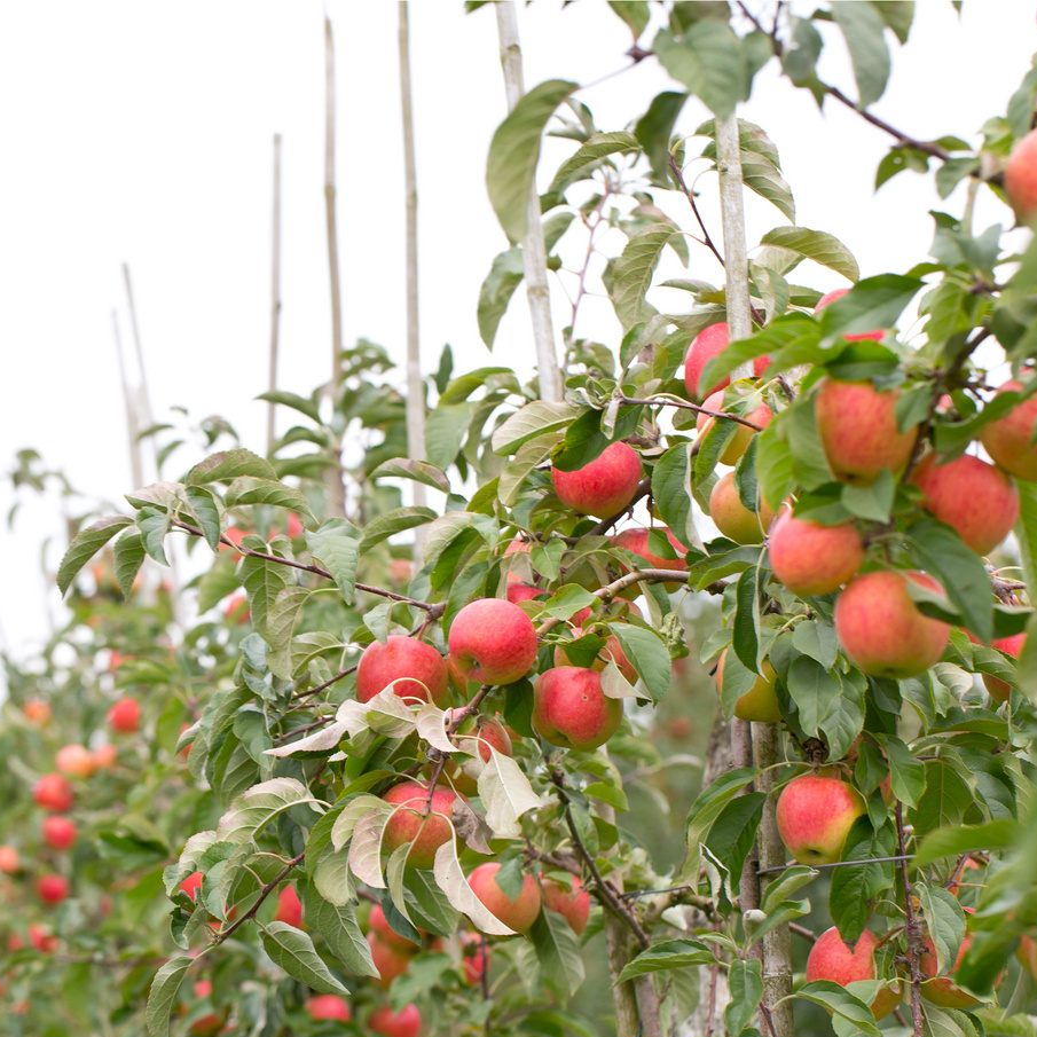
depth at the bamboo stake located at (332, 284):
1687 mm.
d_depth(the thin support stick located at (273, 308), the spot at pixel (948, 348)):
1145 mm.
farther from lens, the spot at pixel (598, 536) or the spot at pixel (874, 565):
The spot at pixel (598, 536).
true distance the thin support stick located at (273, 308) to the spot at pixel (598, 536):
980 mm.
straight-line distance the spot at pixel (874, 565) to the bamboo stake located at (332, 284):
1036 mm.
